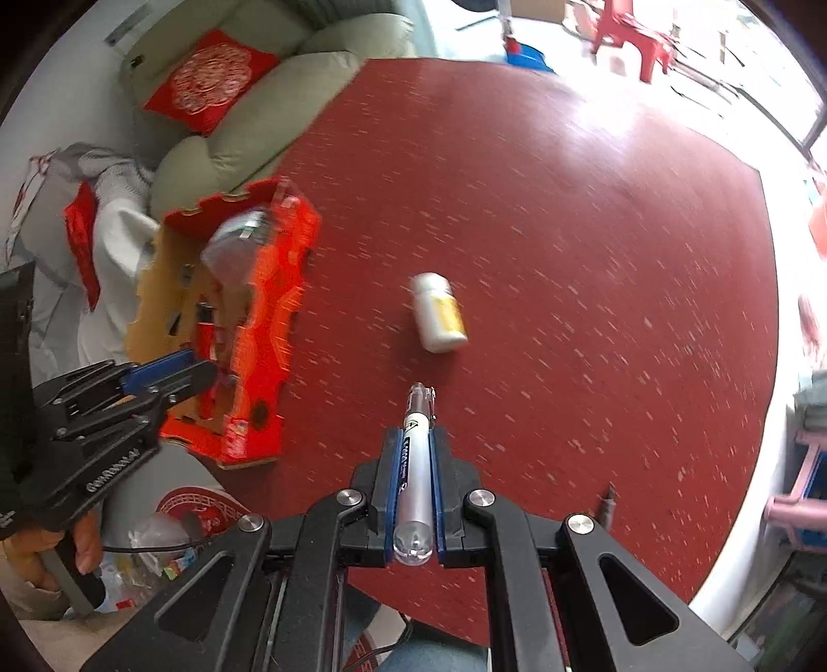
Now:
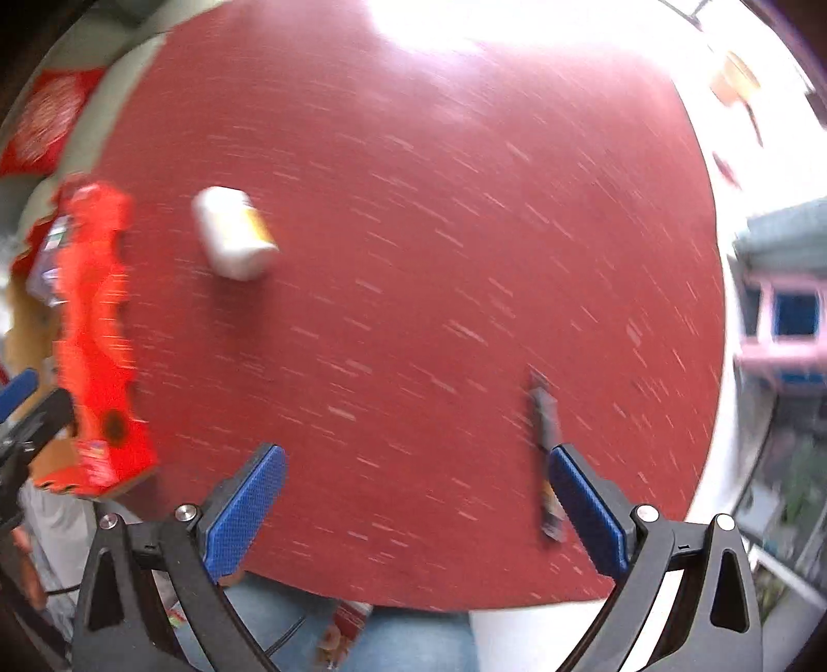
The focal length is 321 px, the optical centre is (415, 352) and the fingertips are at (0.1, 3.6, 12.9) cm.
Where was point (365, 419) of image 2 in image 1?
[490, 484]
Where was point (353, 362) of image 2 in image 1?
[498, 444]
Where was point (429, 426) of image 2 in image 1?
[530, 501]
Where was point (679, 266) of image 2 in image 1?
[728, 430]
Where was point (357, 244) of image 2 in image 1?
[525, 359]
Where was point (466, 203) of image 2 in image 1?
[603, 353]
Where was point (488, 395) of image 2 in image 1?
[575, 490]
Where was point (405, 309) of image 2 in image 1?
[544, 419]
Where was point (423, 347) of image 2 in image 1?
[547, 448]
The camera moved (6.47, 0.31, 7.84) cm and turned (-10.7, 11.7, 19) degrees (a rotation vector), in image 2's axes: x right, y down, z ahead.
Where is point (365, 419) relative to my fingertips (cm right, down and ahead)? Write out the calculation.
Match in image 1: (490, 484)
Lens distortion: too large to triangulate
Depth ≈ 19.6 cm
Right of the camera = (x − centre x) × depth / focal length = (365 − 415) × 19.6 / 321 = -3.1 cm
Down from the camera = (y − centre y) × depth / focal length = (419 − 352) × 19.6 / 321 = 4.1 cm
From the fingertips = (right, down, depth) − fingertips = (-3.1, 4.1, 19.6) − (0.1, 3.6, 12.9) = (-3.2, 0.5, 6.7) cm
If I closed now, would that point be between the fingertips? no
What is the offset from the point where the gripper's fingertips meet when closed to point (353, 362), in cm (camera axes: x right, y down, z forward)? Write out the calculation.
Match in image 1: (498, 444)
Lens distortion: too large to triangulate
Depth ≈ 19.4 cm
Right of the camera = (x − centre x) × depth / focal length = (353 − 415) × 19.4 / 321 = -3.7 cm
Down from the camera = (y − centre y) × depth / focal length = (362 − 352) × 19.4 / 321 = 0.6 cm
From the fingertips = (right, down, depth) − fingertips = (-3.7, 0.6, 19.4) − (0.1, 3.6, 12.9) = (-3.8, -3.0, 6.5) cm
If I closed now, would that point be between the fingertips? no
